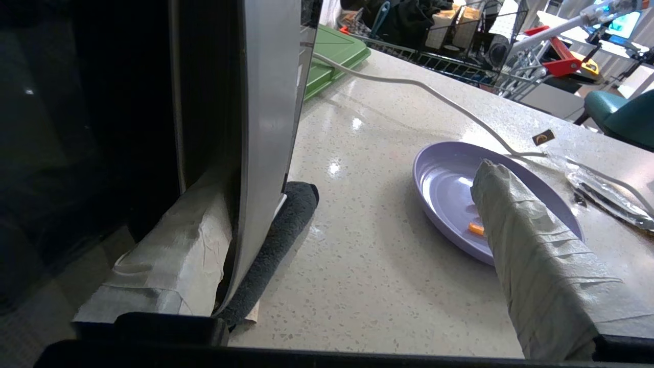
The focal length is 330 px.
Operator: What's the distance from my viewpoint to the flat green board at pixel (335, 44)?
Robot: 0.582 m
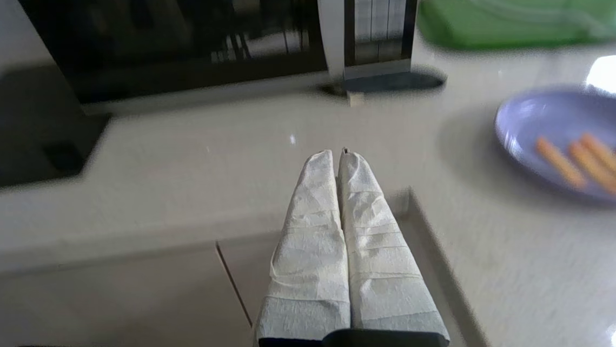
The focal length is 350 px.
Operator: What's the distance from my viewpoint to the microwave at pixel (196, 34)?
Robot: 0.453 m
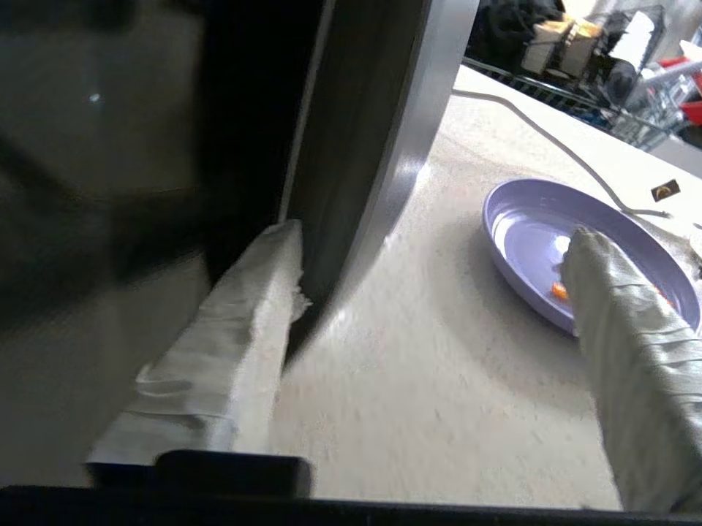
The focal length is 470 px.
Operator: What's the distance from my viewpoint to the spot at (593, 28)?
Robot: 1.068 m
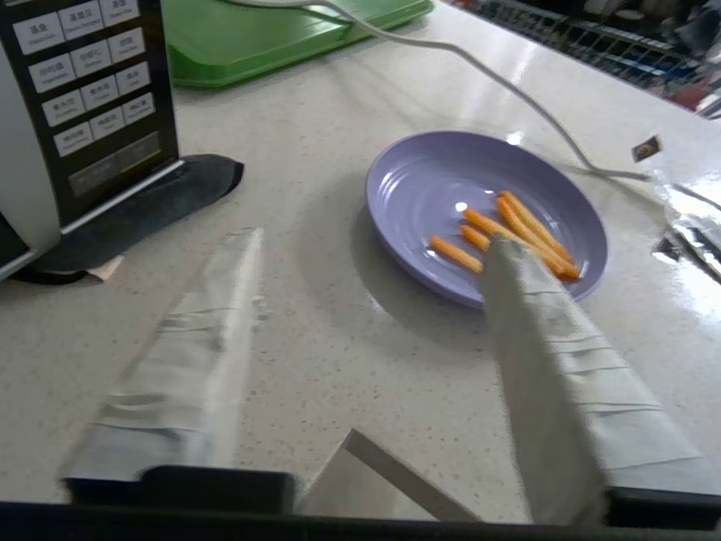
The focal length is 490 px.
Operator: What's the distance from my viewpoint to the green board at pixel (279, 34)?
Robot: 0.511 m
